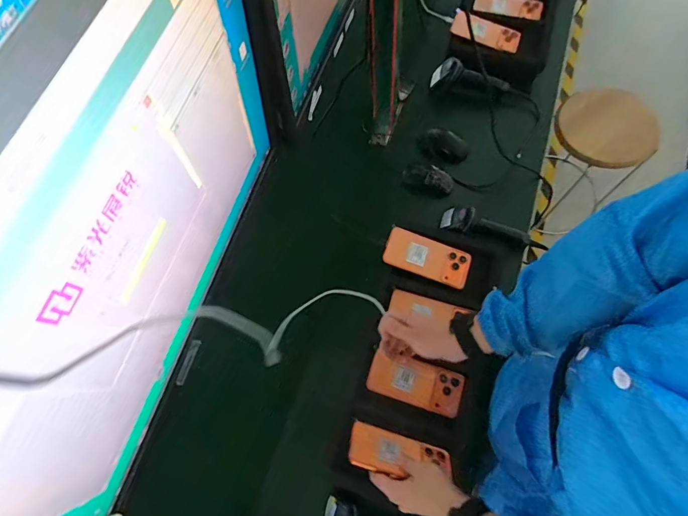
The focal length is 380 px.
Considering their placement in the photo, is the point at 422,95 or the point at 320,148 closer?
the point at 320,148

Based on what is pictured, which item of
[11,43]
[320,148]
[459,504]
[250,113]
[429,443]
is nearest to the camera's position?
[11,43]

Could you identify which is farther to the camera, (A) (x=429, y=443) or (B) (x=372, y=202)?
(B) (x=372, y=202)

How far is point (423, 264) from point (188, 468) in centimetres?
56.0

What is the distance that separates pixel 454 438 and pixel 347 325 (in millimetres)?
268

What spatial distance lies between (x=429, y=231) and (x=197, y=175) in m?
0.57

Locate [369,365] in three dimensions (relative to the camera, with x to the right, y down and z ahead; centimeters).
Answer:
(4.7, 19.8, 70.5)

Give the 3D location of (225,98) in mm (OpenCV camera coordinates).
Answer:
(-80, -108, 259)

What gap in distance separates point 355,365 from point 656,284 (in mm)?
476

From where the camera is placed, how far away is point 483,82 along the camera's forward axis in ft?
2.88

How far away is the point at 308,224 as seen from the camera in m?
0.71

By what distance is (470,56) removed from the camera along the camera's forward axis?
917 millimetres

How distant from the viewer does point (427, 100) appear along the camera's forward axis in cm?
92.0

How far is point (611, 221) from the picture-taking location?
39.6 centimetres

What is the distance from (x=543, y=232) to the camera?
1.50 m

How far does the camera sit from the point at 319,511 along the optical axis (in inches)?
25.71

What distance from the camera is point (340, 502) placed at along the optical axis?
2.090 feet

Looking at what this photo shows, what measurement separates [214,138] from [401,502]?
0.53 meters

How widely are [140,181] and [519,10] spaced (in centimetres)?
108.3

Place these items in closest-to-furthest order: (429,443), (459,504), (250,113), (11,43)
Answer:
(11,43) < (250,113) < (459,504) < (429,443)

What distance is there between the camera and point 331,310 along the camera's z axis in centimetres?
72.2

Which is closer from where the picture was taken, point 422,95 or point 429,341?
point 429,341

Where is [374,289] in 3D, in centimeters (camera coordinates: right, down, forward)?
(5.8, 6.0, 73.2)
